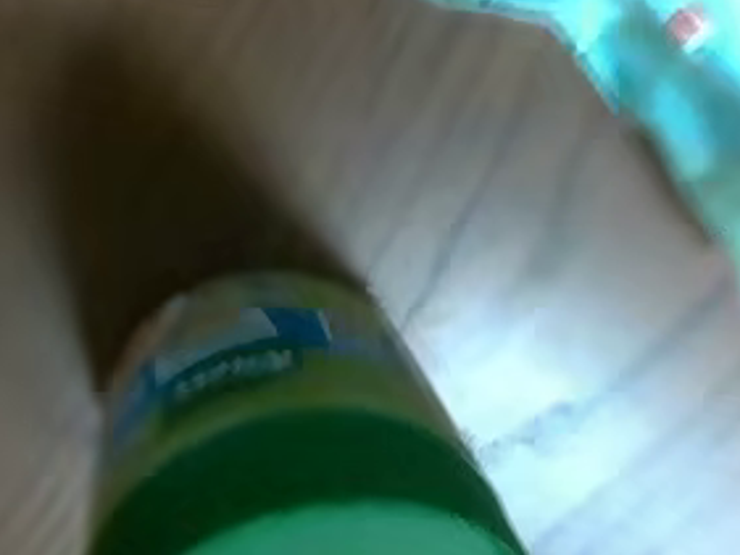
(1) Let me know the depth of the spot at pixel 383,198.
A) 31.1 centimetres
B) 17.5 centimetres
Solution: B
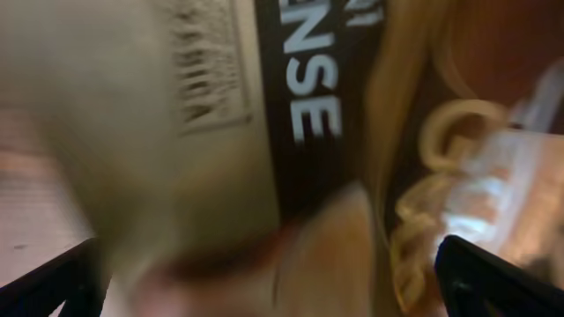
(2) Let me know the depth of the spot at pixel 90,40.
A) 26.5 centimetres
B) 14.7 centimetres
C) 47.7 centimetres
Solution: B
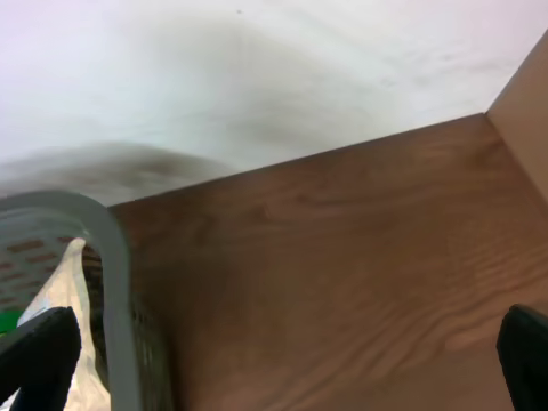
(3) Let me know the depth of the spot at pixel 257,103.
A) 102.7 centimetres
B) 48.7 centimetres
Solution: B
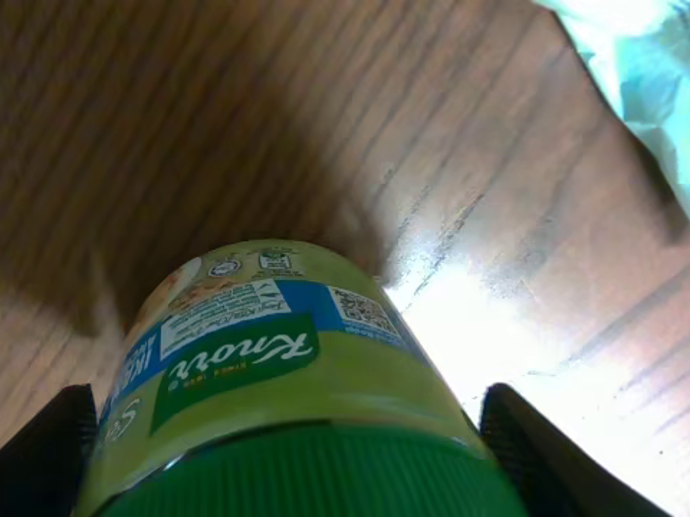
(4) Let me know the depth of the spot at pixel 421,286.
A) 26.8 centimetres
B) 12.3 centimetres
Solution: B
